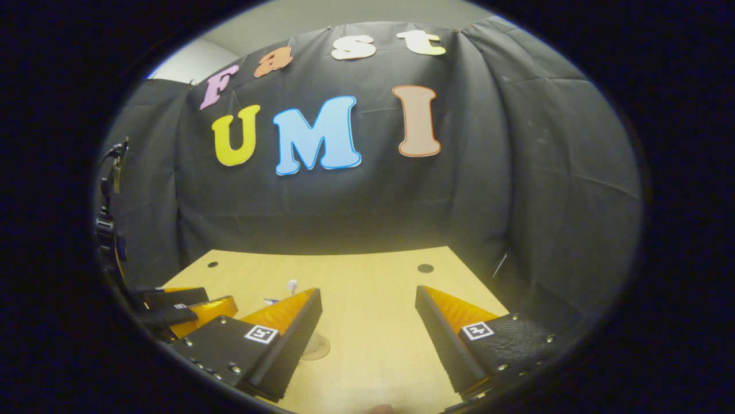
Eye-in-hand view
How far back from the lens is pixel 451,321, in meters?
approximately 0.085 m
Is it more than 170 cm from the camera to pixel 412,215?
nope
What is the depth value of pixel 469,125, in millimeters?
approximately 560 mm
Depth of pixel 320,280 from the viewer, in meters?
approximately 0.510 m
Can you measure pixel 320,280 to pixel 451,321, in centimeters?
approximately 49.4 cm
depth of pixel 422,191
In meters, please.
approximately 0.662 m
